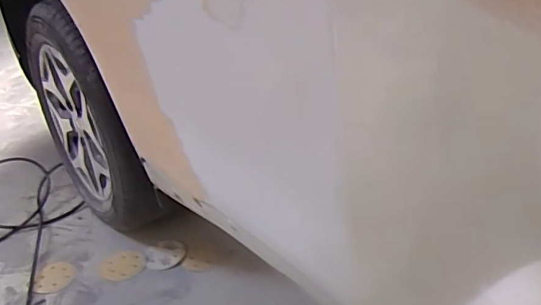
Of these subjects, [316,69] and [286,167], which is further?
[286,167]

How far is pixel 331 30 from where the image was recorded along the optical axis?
492 millimetres

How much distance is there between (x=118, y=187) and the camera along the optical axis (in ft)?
4.353

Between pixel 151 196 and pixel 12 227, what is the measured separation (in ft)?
2.387

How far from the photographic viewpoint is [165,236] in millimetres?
1487

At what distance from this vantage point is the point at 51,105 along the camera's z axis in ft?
5.546

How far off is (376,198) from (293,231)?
0.455 feet

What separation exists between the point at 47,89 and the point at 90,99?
0.499 meters

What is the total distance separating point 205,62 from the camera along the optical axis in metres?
0.688

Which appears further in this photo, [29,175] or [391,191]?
[29,175]

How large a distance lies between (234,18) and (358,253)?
31.3 cm

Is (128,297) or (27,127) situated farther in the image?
(27,127)

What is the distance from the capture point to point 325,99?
553 millimetres

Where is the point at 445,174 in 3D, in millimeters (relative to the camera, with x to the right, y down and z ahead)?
(177, 22, 500)

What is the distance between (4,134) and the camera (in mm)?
2578

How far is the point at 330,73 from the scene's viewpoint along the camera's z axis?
1.740ft

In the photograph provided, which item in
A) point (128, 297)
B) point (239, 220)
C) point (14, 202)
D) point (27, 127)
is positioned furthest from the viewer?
point (27, 127)

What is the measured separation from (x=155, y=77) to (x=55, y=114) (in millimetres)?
1021

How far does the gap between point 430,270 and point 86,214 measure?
1.416 m

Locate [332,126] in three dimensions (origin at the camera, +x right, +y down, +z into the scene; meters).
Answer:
(0.072, -0.030, 0.567)

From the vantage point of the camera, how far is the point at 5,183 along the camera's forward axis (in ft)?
6.509

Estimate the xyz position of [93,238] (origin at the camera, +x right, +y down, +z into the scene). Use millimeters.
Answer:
(-566, 273, 1561)

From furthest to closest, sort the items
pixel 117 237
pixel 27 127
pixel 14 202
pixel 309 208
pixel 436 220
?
1. pixel 27 127
2. pixel 14 202
3. pixel 117 237
4. pixel 309 208
5. pixel 436 220
